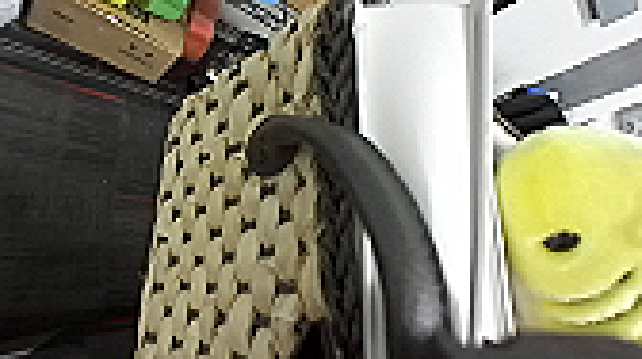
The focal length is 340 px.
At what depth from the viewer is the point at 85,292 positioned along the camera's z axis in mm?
780

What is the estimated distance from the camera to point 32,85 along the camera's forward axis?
2.703ft

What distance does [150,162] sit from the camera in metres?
0.989

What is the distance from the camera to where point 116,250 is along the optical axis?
0.853 meters

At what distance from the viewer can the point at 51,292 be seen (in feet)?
2.410

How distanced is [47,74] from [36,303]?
0.553 meters

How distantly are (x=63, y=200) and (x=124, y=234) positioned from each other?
0.514 feet

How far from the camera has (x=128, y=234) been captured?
2.897 feet

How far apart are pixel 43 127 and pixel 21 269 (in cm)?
33.3

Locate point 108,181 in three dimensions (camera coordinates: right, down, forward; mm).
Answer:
(-541, -20, 889)

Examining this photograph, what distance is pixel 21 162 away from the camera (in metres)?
0.762

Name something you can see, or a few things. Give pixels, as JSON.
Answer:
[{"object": "basket", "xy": [231, 238]}]

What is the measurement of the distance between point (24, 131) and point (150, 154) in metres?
0.286

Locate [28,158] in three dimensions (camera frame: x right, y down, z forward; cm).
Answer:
(-65.6, -7.0, 77.5)

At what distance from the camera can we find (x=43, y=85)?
2.760 ft
